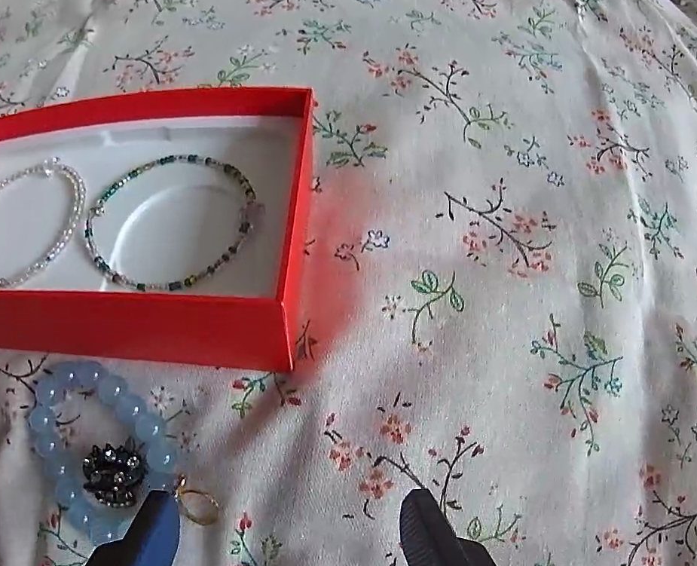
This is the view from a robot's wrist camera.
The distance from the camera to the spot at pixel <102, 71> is 24.4 cm.
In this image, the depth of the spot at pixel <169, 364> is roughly 16.8 cm.
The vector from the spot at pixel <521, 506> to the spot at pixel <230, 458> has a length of 11.0 cm.
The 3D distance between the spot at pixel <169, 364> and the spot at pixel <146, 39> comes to 22.4 cm.
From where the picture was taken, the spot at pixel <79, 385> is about 16.2 cm away.
